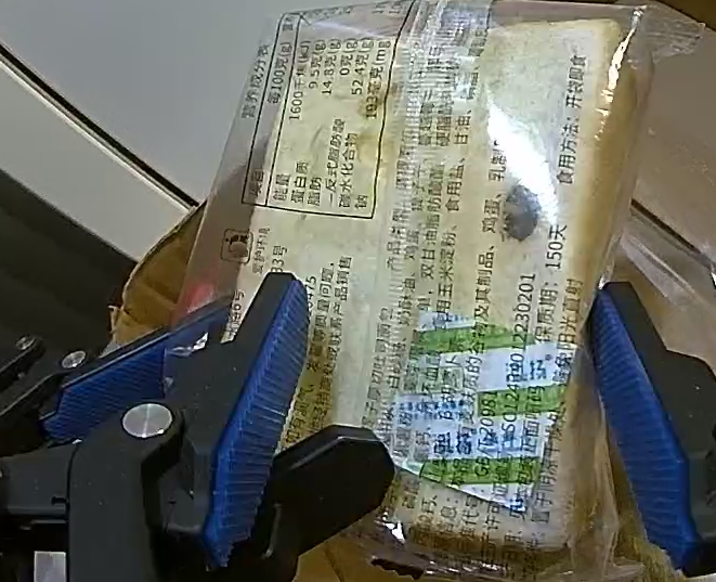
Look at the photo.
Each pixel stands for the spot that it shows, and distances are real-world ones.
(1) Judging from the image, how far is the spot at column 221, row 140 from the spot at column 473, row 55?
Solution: Estimated: 0.244 m.
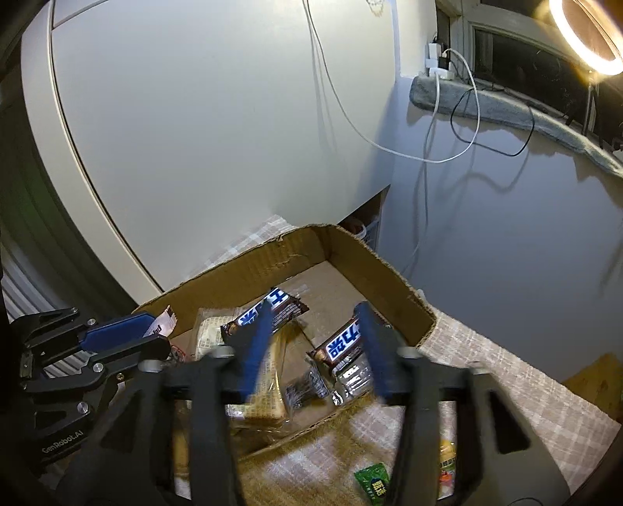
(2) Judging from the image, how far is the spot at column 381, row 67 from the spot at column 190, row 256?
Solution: Estimated: 0.528 m.
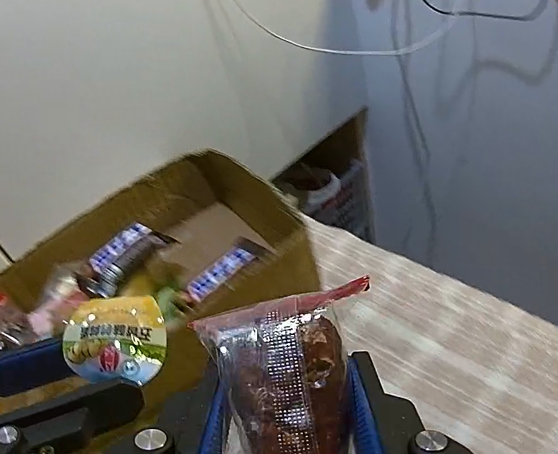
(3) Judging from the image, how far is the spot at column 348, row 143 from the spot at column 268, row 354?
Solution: Estimated: 0.749 m.
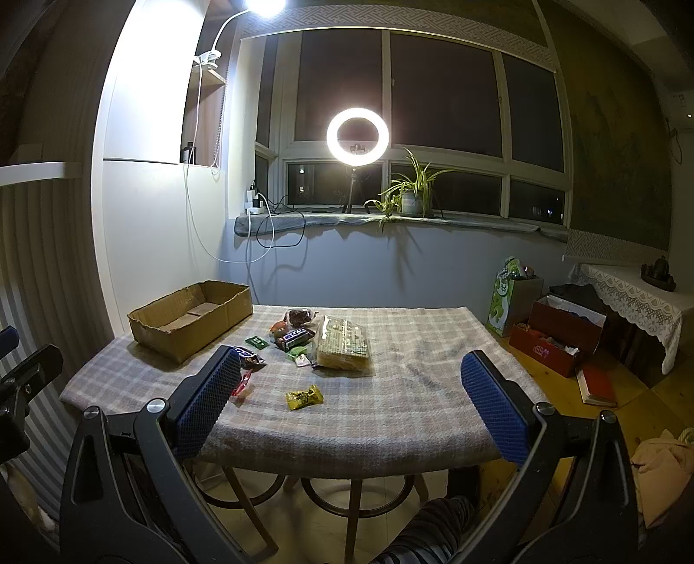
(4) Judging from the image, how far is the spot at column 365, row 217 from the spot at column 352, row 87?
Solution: Estimated: 1.184 m.
